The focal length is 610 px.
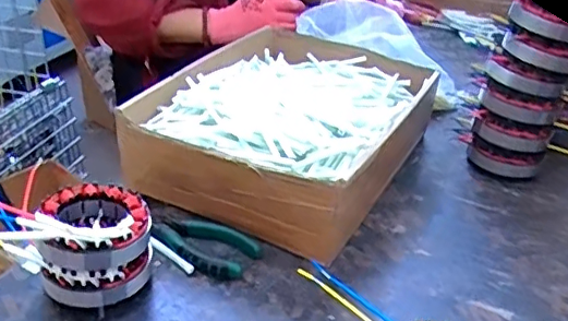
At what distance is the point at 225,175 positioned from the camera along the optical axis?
54.1 centimetres

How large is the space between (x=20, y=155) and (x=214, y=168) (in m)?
0.853

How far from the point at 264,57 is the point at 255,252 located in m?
0.289

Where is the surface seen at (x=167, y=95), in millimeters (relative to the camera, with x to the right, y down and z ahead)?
(-119, -66, 621)

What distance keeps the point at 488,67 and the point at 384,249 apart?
243mm

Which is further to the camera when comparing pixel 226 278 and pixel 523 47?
pixel 523 47

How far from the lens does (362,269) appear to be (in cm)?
54.5

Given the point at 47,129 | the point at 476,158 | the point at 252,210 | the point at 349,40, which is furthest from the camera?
the point at 47,129

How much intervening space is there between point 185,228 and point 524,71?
1.268 ft

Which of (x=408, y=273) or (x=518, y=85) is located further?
(x=518, y=85)

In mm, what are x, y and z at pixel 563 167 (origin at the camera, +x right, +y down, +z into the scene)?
(331, 8, 724)

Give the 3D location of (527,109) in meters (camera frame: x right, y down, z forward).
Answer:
(0.261, -0.054, 0.655)

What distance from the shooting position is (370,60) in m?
0.772

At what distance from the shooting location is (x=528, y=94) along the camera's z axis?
0.650 meters

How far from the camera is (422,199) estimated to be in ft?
2.118

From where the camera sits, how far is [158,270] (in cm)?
52.1

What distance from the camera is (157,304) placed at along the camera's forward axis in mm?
493

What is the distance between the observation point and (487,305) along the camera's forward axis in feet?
1.700

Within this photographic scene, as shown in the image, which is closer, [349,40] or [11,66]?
[349,40]

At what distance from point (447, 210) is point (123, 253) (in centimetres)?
33.7

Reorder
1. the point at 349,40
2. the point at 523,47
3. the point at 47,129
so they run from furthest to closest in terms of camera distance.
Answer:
1. the point at 47,129
2. the point at 349,40
3. the point at 523,47

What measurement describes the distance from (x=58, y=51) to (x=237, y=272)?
5.834 ft

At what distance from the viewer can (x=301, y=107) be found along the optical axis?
0.612 m
